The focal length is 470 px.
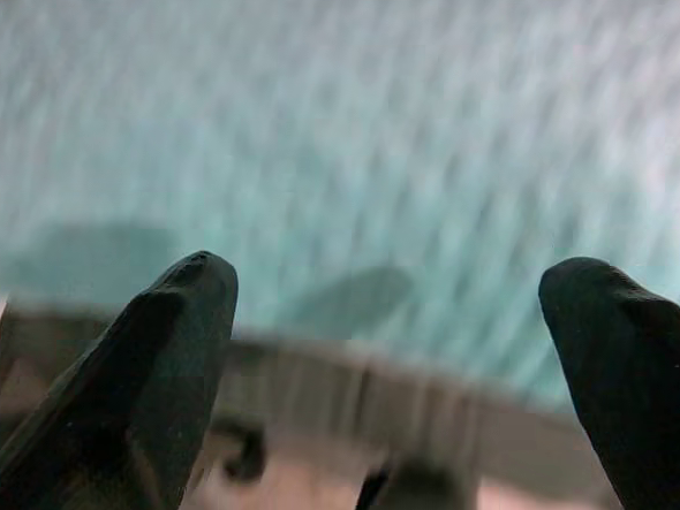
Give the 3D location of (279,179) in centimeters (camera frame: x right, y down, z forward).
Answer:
(-2.1, -2.7, 16.8)

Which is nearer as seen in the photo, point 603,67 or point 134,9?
point 603,67

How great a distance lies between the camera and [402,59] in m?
0.164

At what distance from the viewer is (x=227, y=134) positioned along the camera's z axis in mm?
175

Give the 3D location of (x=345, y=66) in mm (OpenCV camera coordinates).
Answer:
(2, -69, 169)

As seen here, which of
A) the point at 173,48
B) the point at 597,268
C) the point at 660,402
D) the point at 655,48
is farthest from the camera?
the point at 173,48

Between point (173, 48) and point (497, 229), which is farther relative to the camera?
point (173, 48)

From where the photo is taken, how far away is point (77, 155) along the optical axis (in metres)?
0.194

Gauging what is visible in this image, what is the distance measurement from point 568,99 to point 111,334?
0.146 metres

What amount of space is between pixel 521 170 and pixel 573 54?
44mm

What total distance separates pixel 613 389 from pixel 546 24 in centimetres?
13.0

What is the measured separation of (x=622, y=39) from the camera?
149mm

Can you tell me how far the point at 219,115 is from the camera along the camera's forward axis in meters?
0.178

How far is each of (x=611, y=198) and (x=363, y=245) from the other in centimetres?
7.9

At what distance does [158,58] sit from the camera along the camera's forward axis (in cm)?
19.3

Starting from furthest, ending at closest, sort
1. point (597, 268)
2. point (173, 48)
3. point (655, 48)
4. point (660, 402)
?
point (173, 48)
point (655, 48)
point (597, 268)
point (660, 402)

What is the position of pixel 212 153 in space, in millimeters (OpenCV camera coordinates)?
(-47, -38, 176)

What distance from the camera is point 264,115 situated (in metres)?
0.172

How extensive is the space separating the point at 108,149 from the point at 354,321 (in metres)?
0.120

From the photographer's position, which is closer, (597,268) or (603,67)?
(597,268)

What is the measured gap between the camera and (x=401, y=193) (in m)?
0.156

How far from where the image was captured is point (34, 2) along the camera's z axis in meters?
0.225

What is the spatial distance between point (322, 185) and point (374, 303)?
4.6 centimetres
